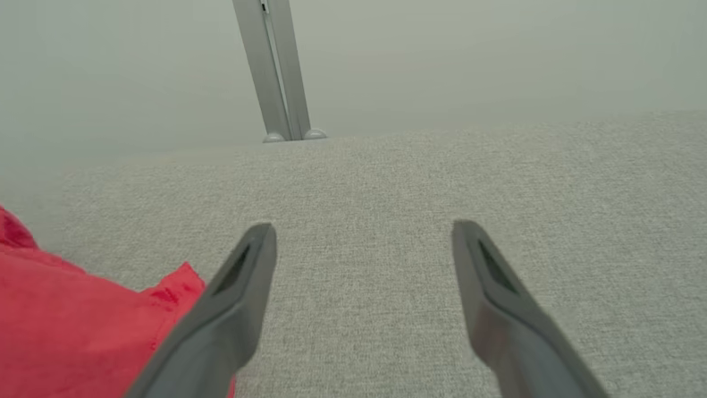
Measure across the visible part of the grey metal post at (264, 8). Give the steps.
Physical size ≈ 7.7 cm
Endpoints: (236, 15), (288, 3)
Size in pixels = sqrt((288 - 236)^2 + (15 - 3)^2) = 53 px
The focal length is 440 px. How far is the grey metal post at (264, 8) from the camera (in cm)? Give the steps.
Distance from the camera = focal length * physical size / size in pixels = 440 * 7.7 / 53 = 63.9 cm
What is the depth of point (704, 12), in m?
0.580
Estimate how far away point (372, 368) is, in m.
0.201
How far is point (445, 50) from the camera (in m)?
0.632
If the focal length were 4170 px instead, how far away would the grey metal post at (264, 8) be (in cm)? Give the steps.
Distance from the camera = focal length * physical size / size in pixels = 4170 * 7.7 / 53 = 605.8 cm
